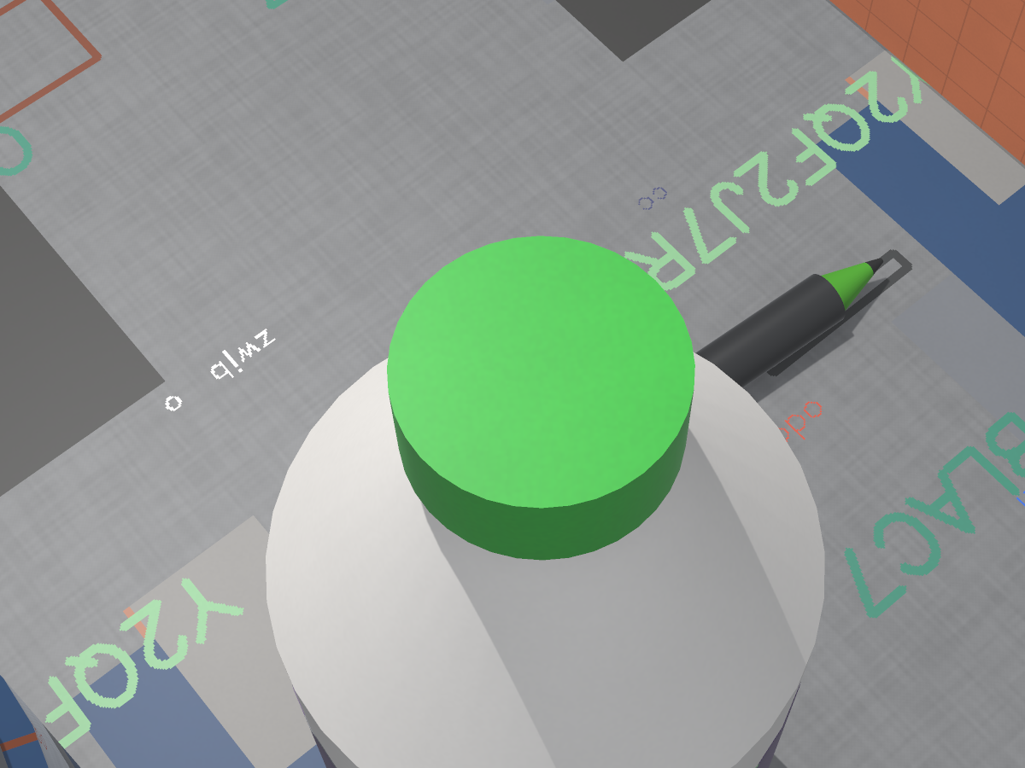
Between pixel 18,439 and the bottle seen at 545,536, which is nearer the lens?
The bottle seen at 545,536.
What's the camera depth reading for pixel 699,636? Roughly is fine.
Around 196 mm.
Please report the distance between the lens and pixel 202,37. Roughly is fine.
Around 395 mm.
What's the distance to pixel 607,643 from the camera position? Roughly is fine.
Around 190 mm.
